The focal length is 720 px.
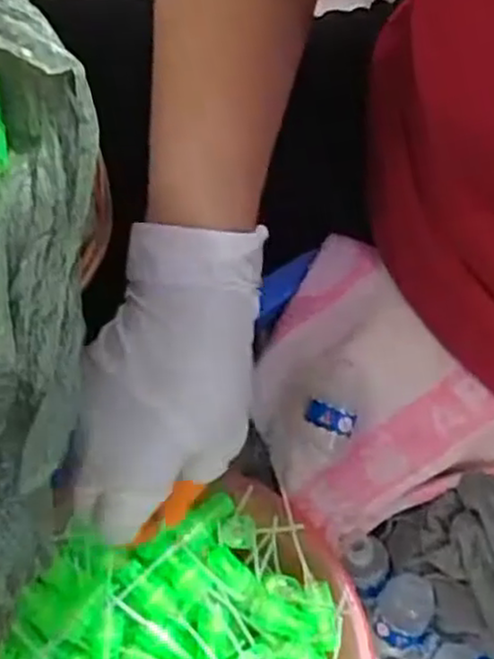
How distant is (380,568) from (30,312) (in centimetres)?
28.6

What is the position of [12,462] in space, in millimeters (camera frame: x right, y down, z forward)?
(-101, 57, 312)

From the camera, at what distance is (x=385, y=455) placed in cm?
41.0

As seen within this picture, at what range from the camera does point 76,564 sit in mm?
419

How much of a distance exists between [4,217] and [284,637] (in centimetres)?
27.8

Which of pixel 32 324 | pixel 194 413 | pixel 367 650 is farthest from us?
pixel 367 650

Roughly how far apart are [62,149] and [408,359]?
0.247 metres

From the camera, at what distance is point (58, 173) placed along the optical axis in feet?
0.804

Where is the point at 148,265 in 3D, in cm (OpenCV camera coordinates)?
(-4.4, -2.8, 31.9)

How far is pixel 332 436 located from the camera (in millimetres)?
393

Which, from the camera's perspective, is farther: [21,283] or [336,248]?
[336,248]

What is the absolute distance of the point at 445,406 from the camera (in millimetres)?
409

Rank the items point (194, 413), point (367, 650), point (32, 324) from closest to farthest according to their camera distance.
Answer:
point (32, 324) < point (194, 413) < point (367, 650)

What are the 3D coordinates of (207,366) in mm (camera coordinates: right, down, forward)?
(-17, 16, 310)

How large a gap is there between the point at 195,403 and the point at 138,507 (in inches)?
2.13

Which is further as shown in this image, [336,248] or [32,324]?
[336,248]

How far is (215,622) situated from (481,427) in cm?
18.6

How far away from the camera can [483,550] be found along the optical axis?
38.7 centimetres

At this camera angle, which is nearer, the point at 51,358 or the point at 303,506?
the point at 51,358

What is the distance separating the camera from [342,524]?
0.438 metres

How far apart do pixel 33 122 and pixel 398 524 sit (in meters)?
0.309

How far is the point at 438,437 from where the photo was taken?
0.408 meters

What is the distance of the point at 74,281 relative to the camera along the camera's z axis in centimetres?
24.1
